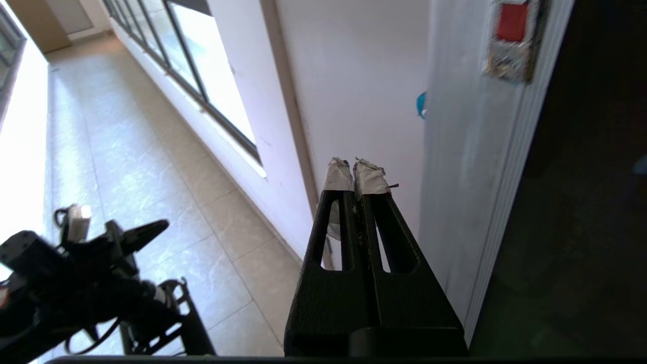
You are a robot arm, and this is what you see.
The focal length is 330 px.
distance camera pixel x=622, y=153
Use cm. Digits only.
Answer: 26.0
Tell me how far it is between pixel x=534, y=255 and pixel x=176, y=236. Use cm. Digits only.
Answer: 209.8
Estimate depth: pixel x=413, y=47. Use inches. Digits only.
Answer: 18.1
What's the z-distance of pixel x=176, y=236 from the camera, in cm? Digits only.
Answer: 209.0
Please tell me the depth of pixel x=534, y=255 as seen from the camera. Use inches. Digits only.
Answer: 14.4
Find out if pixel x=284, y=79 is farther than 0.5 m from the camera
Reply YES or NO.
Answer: YES
